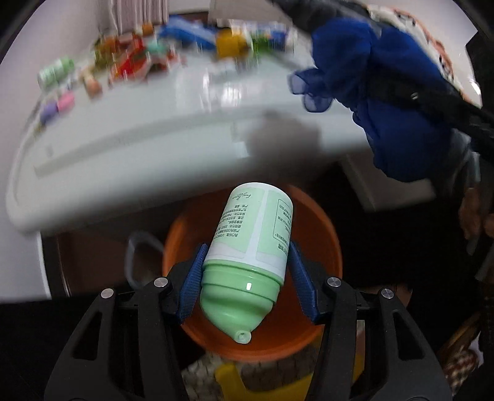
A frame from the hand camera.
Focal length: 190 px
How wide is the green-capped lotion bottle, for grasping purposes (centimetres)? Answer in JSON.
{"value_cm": 4.5}

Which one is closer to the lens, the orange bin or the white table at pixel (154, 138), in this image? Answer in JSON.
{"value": "white table"}

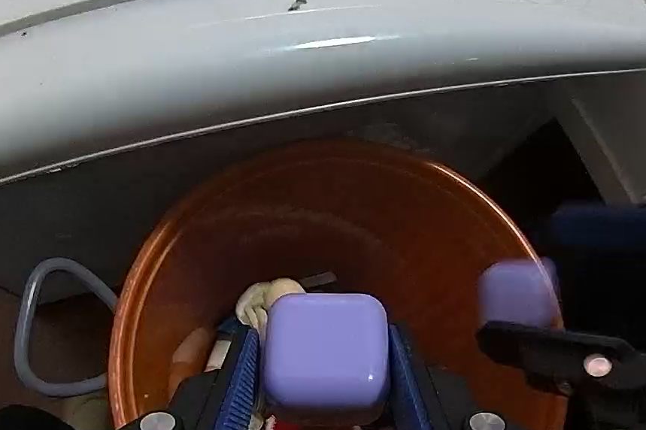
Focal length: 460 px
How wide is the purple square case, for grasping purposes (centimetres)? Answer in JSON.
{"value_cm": 3.1}

